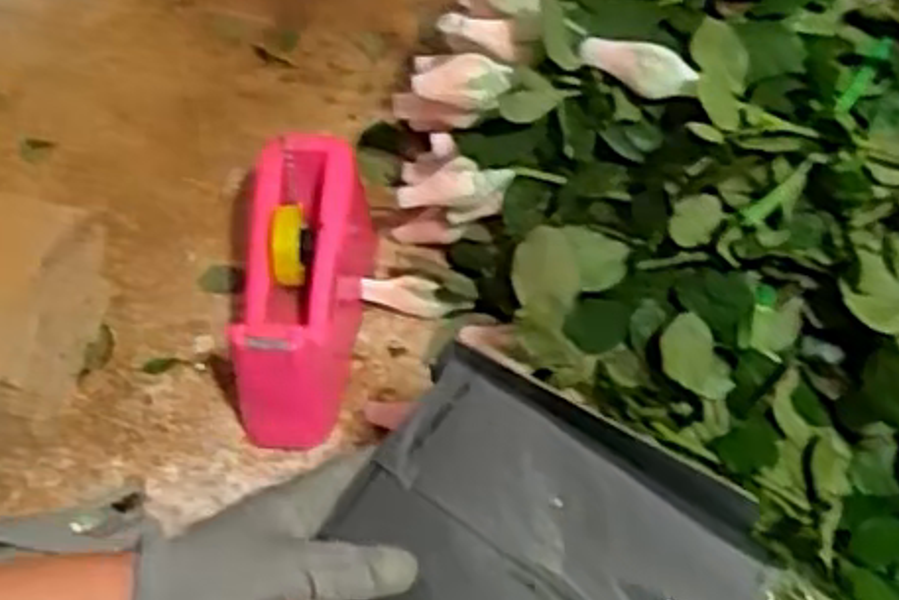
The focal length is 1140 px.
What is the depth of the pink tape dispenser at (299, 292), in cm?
79.1
